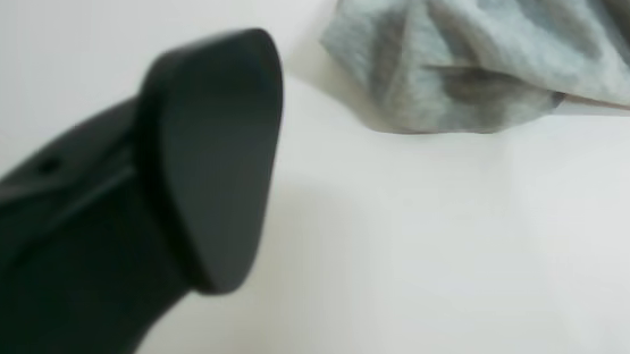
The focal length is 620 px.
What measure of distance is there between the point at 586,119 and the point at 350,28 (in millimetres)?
94

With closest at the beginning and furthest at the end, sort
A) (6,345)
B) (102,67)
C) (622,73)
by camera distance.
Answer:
(6,345) → (622,73) → (102,67)

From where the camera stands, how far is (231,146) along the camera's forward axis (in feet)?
0.322

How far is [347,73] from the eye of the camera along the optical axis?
9.81 inches

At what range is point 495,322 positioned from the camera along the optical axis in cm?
19.0

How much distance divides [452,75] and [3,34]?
248 millimetres

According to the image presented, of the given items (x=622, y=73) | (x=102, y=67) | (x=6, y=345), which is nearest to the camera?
(x=6, y=345)

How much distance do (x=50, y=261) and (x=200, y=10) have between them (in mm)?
241

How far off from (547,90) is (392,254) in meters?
0.077

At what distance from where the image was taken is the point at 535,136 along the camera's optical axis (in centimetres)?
20.4

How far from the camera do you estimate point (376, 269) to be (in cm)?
21.6

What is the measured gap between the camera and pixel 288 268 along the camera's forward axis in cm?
23.2

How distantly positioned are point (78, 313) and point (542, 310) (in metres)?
0.142

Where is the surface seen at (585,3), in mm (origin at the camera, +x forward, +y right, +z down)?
(178, 84, -55)

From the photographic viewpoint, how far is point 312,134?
0.247 meters

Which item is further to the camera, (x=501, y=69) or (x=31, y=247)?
(x=501, y=69)

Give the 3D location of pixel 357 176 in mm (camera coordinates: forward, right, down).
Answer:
(232, 16, 0)

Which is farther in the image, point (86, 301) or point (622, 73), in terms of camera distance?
point (622, 73)

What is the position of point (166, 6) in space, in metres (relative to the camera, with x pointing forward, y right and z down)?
(0.311, -0.067, -0.081)

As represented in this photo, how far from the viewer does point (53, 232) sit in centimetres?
7.5

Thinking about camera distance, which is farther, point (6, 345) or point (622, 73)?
point (622, 73)

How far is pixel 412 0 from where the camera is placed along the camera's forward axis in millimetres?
211

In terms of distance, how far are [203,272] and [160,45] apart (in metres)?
0.226
